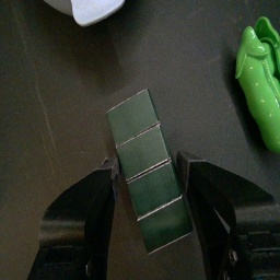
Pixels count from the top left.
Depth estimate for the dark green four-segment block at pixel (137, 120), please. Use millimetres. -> about 128 millimetres
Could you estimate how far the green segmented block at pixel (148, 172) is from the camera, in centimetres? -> about 12.4 centimetres
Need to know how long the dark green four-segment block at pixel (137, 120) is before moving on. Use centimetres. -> about 3.4 centimetres
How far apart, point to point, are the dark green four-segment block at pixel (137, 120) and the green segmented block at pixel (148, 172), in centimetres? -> about 2.9 centimetres
